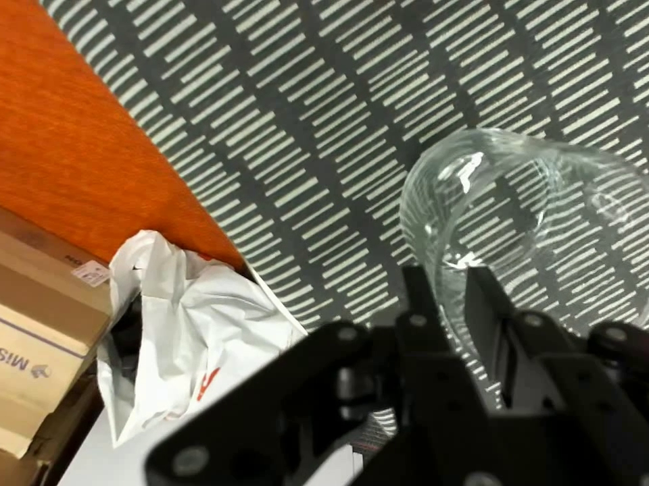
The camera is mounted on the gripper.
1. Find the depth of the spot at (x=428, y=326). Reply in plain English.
The distance between the lens and the spot at (x=428, y=326) is 125 mm.
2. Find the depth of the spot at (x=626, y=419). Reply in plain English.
The distance between the lens and the spot at (x=626, y=419) is 82 mm.
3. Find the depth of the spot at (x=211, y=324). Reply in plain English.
The distance between the lens and the spot at (x=211, y=324) is 735 mm.
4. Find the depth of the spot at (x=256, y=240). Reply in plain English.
The distance between the lens and the spot at (x=256, y=240) is 247 mm.
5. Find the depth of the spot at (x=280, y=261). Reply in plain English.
The distance between the lens and the spot at (x=280, y=261) is 252 mm.
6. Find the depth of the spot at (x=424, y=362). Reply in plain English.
The distance between the lens and the spot at (x=424, y=362) is 101 mm.
